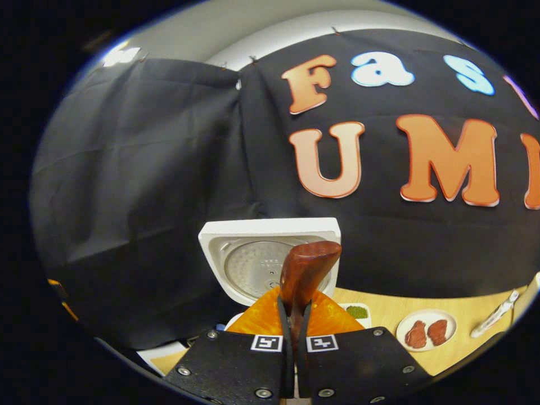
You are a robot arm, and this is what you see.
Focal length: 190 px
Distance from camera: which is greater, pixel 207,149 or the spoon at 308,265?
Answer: pixel 207,149
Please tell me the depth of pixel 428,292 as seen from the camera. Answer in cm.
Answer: 38.4
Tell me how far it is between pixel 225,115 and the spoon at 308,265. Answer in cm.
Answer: 104.9
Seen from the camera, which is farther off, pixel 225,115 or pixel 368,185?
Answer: pixel 225,115
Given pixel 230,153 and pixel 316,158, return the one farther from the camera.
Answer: pixel 230,153
